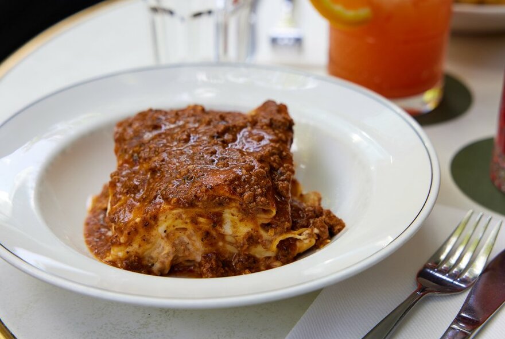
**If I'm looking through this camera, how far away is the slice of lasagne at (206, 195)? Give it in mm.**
446 millimeters

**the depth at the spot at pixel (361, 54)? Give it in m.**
0.637 meters

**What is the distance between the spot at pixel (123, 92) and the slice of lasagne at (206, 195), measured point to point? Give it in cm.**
16.9 centimeters

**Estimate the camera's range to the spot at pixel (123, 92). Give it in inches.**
23.1 inches

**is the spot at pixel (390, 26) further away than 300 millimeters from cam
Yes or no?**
Yes

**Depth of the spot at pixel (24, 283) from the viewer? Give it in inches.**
18.4 inches

